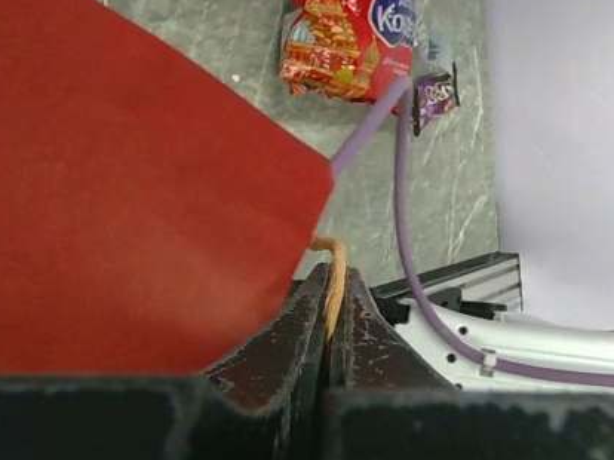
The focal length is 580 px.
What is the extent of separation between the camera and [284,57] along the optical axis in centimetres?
52.0

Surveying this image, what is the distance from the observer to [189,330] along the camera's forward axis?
0.567 ft

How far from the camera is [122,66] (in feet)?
0.67

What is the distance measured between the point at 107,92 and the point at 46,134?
0.02 meters

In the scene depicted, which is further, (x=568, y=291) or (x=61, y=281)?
(x=568, y=291)

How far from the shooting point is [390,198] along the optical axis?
686 mm

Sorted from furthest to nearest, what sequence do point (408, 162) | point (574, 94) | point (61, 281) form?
point (574, 94), point (408, 162), point (61, 281)

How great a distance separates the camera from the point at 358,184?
0.65 m

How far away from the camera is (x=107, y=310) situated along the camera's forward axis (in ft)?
0.56

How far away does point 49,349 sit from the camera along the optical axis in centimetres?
16.7

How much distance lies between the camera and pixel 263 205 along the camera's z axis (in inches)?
7.58

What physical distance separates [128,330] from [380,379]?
0.11m

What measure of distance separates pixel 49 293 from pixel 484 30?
82.3cm

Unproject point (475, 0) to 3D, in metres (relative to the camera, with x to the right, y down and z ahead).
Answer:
(0.250, -0.341, 0.829)

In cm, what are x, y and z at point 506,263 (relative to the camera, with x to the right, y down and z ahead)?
(31.4, 5.3, 89.0)

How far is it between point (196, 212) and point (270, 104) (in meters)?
0.39

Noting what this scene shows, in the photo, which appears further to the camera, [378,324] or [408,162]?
[408,162]

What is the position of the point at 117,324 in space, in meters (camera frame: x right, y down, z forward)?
(-0.053, 0.026, 0.170)

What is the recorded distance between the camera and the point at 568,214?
2.780 feet

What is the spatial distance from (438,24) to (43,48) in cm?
65.4

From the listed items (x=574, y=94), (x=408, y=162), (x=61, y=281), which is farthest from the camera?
(x=574, y=94)

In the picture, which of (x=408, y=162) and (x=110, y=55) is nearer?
(x=110, y=55)

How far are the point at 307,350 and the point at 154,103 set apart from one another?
135 mm
